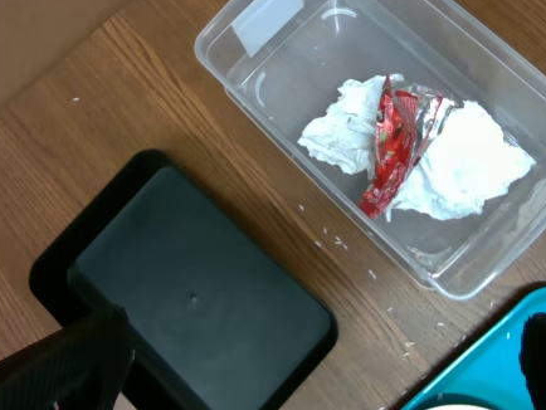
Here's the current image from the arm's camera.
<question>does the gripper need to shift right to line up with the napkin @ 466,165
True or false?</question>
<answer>true</answer>
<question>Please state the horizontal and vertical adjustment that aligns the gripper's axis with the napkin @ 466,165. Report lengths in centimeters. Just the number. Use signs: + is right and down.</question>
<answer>(13.4, 8.6)</answer>
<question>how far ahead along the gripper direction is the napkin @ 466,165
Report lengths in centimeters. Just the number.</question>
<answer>29.6</answer>
